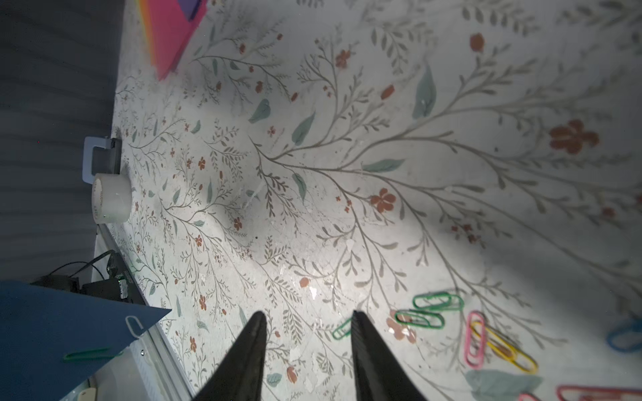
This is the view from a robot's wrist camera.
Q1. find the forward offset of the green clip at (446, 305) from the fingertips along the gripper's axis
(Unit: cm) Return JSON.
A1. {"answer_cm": 2.8}

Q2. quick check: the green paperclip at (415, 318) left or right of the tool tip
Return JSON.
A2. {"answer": "right"}

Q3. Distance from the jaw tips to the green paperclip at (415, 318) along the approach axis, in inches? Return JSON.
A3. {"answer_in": 1.2}

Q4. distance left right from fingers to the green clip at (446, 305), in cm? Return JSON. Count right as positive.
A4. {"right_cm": 7.8}

